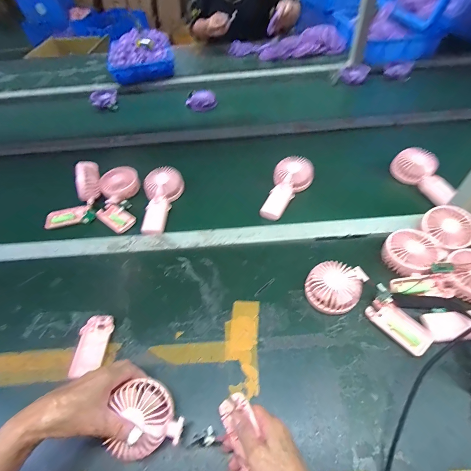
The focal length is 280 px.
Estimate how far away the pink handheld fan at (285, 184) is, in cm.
65.5
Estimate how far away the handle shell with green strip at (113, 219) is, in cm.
63.8
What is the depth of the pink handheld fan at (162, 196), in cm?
64.5
